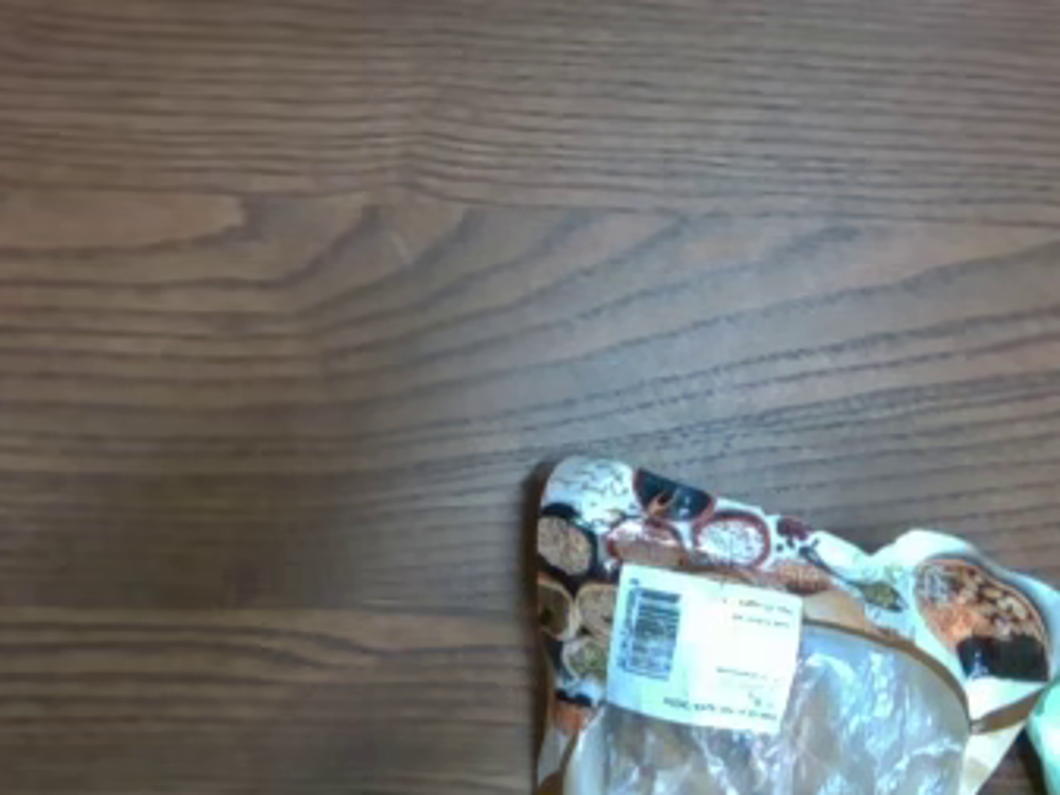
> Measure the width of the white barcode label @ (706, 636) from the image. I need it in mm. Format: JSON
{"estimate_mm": 48}
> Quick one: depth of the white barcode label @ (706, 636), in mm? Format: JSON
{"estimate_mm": 270}
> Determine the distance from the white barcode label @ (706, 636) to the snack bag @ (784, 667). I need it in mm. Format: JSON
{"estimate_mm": 22}
